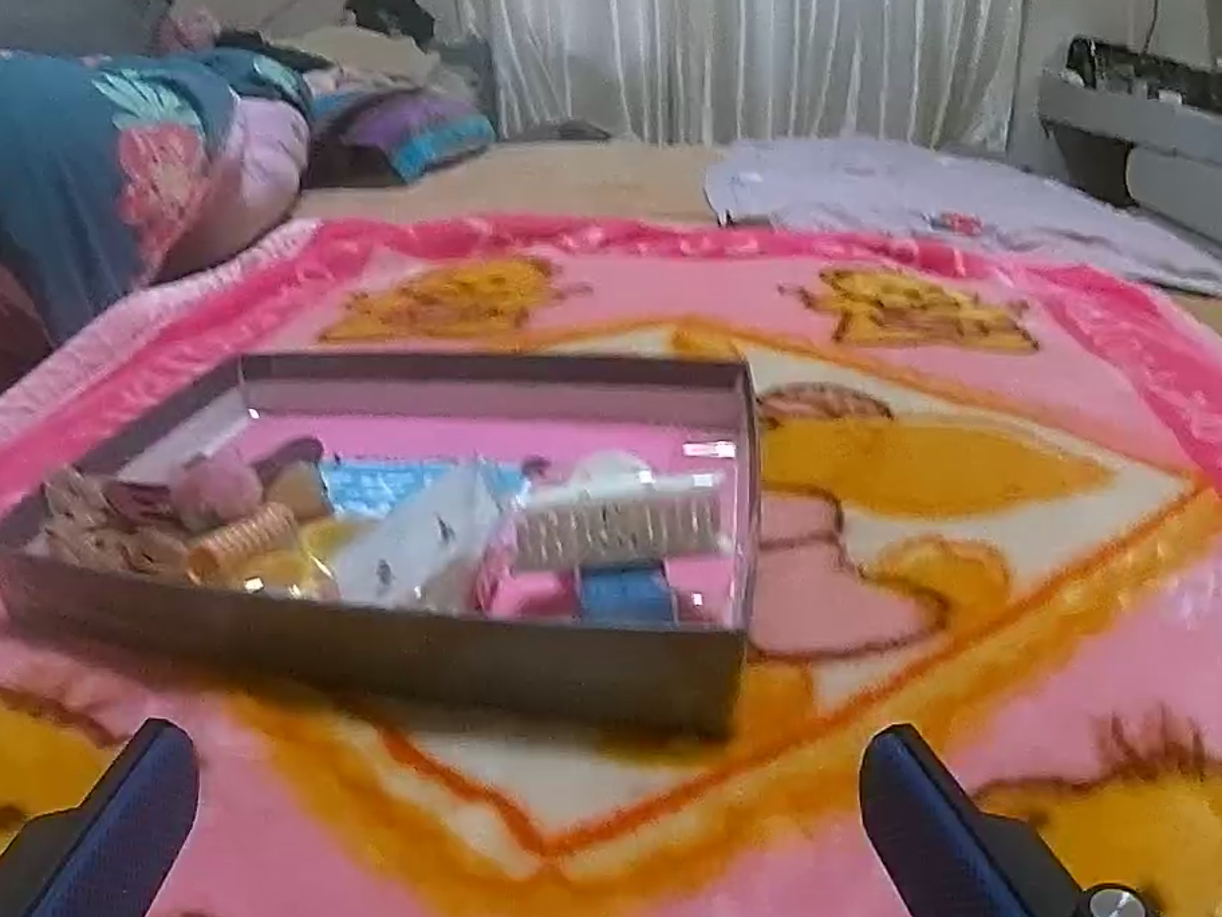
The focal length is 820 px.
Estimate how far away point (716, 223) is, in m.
0.927
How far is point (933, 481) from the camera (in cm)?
36.0
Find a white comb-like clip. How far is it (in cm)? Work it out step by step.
Pixel: (614, 522)
Edge pixels: (515, 532), (722, 509)
Apparent size = sqrt((722 - 515)**2 + (532 - 509)**2) = 208 px
Physical size ~ 6.6 cm
Depth = focal length * physical size / apparent size = 820 * 6.6 / 208 = 26.0 cm
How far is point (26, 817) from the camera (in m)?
0.212
